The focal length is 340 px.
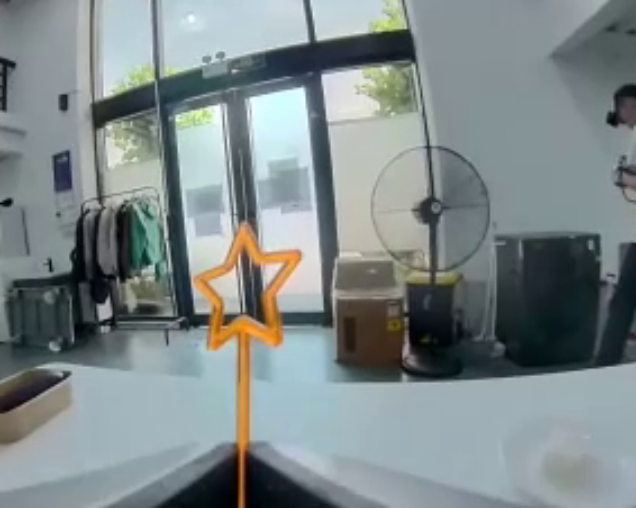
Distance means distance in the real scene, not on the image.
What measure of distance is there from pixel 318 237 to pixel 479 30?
2484 mm

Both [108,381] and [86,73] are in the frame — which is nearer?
[108,381]

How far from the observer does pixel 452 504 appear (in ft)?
0.869

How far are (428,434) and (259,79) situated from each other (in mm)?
3504

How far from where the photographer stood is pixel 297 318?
11.207 ft

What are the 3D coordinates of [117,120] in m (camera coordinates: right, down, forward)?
(-2.260, -1.619, 3.371)

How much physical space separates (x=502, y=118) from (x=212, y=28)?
120.04 inches

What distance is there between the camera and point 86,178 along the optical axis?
3.275m

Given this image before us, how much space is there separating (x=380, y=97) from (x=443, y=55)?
2.294 feet

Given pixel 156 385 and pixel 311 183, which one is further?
pixel 311 183

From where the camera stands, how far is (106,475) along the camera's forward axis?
0.279m

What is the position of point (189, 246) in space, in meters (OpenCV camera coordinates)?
(-1.379, -0.096, 3.493)

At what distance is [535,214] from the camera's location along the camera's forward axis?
291.6 centimetres

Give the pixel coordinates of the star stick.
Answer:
(243,378)

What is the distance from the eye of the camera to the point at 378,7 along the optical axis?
3109mm

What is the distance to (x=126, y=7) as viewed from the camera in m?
3.302

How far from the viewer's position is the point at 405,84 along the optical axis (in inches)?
125.35
